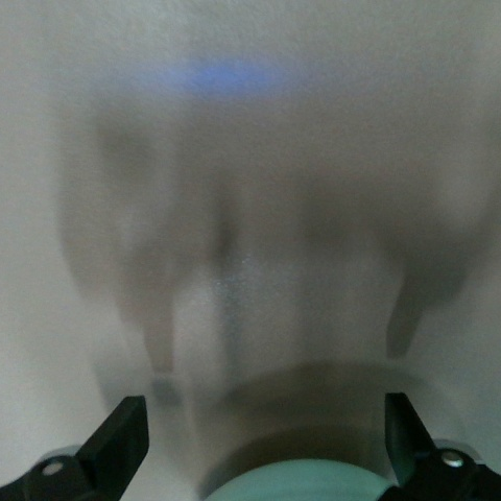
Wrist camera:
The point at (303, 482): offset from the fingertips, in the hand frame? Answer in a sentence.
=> The fingertips will meet the point at (303, 482) after a gripper-frame move of 1.4 cm right, 3.4 cm down and 0.4 cm back.
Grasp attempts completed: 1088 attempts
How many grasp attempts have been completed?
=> 1088 grasp attempts have been completed.
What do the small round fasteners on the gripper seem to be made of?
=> They seem to be made of metal.
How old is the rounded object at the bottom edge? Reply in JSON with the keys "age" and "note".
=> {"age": null, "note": "The photo can't show how old the object is."}
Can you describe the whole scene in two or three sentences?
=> A pale, slightly shiny surface fills most of the view, with blurry dark shadows or reflections and a faint blue glow near the top. Two black gripper fingers reach in from the lower corners. Between them, a rounded pale green object is partly visible at the bottom edge.
